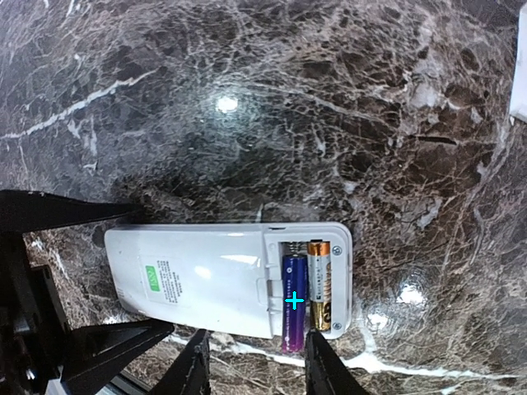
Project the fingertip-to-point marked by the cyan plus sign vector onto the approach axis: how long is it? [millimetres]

22 millimetres

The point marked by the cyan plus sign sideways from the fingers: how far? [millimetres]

16 millimetres to the right

